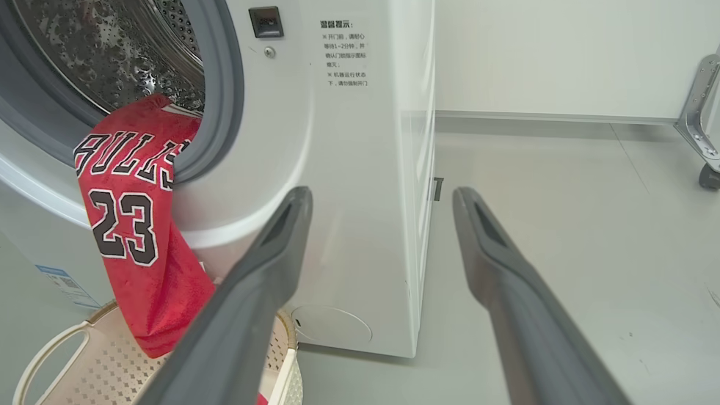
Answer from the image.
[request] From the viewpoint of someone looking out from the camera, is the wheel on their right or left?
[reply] right
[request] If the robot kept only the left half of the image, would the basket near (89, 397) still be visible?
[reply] yes
